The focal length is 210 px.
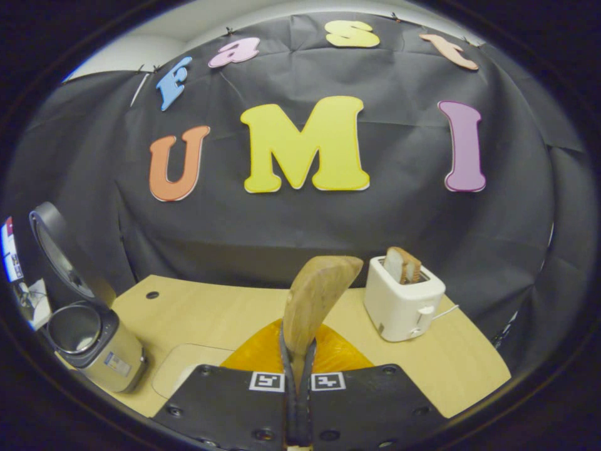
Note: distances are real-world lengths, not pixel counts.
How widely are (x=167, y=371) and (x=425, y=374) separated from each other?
0.540m

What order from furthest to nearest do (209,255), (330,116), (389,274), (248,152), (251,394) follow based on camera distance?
(209,255) > (248,152) > (330,116) > (389,274) > (251,394)

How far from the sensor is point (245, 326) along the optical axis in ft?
1.483

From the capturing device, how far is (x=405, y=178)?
18.99 inches

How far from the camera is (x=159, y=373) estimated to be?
0.235 meters

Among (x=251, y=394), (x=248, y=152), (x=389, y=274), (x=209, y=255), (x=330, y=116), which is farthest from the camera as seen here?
(x=209, y=255)

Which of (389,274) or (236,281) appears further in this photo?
(236,281)

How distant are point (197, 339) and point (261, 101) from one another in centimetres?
78.1

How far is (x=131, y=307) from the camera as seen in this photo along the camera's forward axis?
456 millimetres

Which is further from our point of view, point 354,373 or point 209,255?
point 209,255

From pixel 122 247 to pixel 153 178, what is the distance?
16.87 inches

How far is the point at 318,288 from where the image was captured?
0.098 m

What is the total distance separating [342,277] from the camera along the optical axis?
102 millimetres

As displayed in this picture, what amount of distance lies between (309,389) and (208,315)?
547 mm

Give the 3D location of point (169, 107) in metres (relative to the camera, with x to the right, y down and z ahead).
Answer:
(-0.536, -0.591, 0.600)

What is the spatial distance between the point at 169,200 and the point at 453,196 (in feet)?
3.063

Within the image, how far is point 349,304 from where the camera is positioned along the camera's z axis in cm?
54.8

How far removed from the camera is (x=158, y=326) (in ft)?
1.309

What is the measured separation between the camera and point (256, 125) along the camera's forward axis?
1.805ft

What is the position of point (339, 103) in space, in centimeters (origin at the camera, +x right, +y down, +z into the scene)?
(11.3, -39.6, 48.1)

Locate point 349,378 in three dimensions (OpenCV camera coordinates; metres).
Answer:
(0.021, 0.070, 0.060)

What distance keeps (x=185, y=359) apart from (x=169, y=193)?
2.080 feet

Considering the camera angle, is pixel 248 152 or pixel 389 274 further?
pixel 248 152
